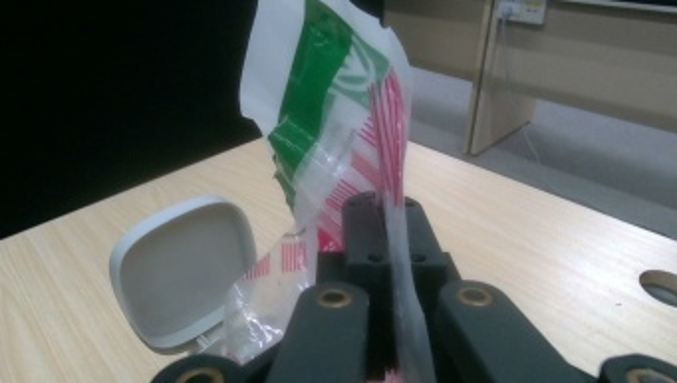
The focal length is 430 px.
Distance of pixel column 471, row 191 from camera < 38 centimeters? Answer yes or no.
No.

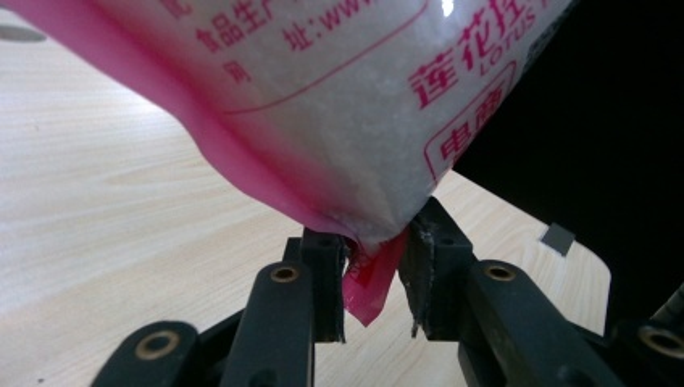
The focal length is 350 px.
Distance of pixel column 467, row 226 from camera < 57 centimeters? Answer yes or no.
Yes.

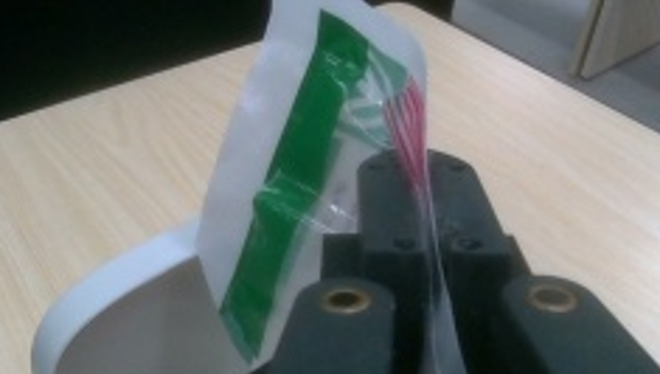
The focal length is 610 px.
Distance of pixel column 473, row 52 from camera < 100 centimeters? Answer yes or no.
Yes.

